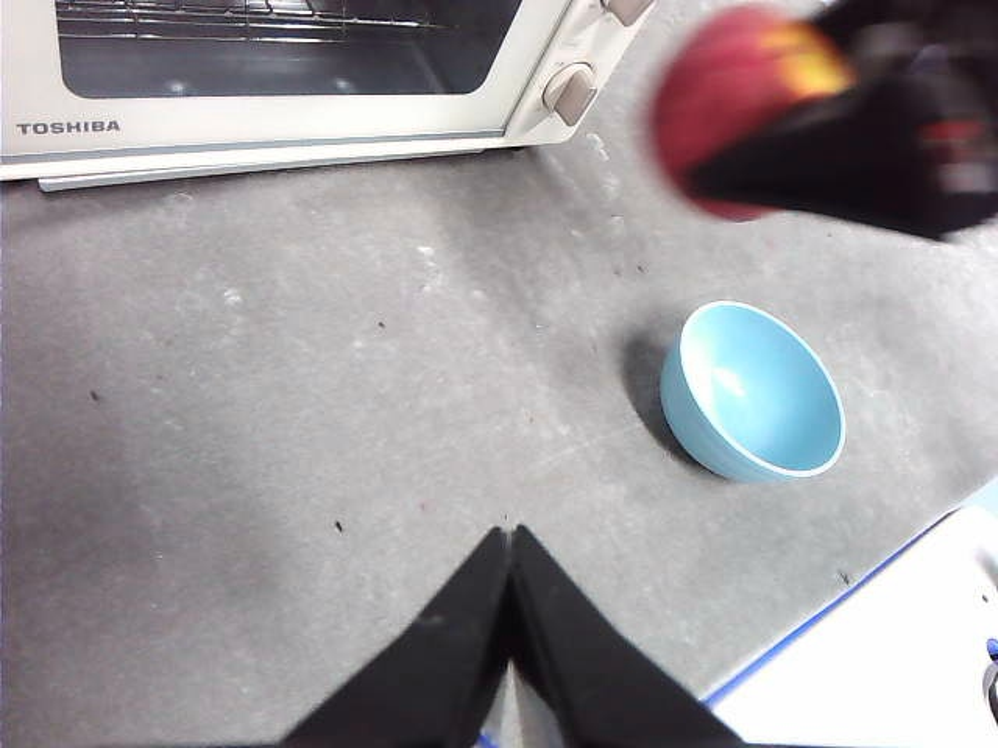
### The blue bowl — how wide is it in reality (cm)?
approx. 11.6 cm

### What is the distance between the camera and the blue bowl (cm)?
approx. 49.1 cm

